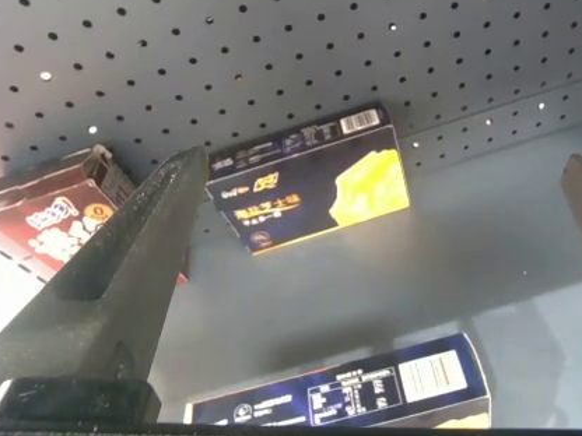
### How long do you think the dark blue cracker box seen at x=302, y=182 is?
16.3cm

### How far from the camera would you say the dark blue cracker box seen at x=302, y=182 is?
39.4cm

